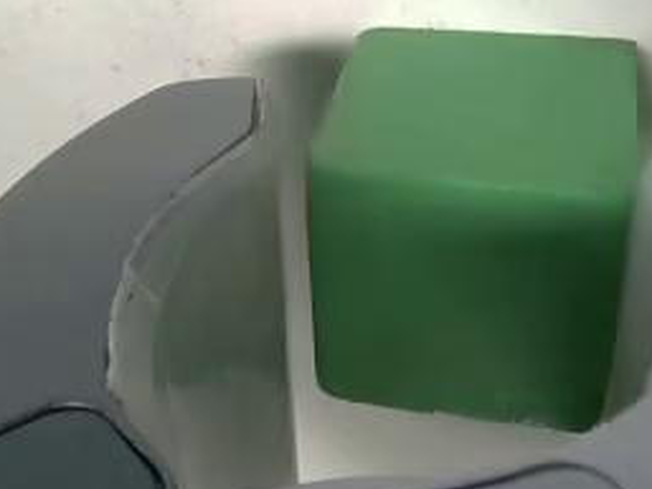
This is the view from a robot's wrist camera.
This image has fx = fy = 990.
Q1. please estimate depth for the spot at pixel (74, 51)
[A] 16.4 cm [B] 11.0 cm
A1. A

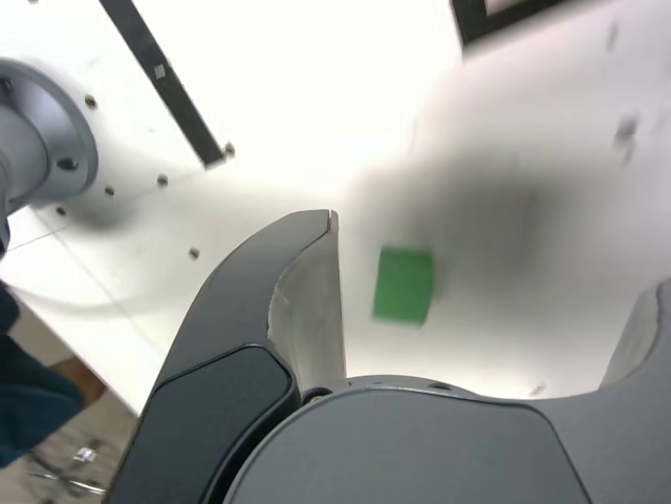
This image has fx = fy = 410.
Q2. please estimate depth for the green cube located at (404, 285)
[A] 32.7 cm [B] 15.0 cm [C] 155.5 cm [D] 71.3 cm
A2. A

